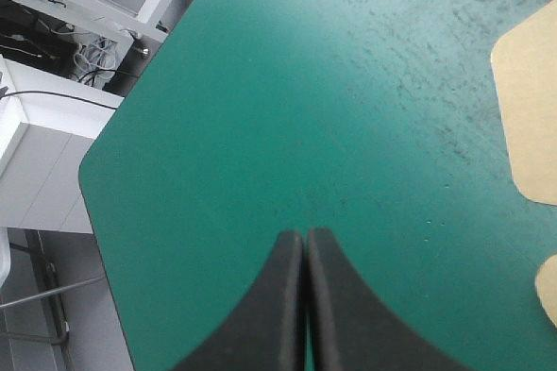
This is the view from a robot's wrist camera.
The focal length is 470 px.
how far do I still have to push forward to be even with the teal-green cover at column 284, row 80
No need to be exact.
About 0.37 metres

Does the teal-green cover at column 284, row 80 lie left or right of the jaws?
Left

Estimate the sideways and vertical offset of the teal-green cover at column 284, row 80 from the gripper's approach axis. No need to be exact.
0.01 metres left / 0.04 metres down

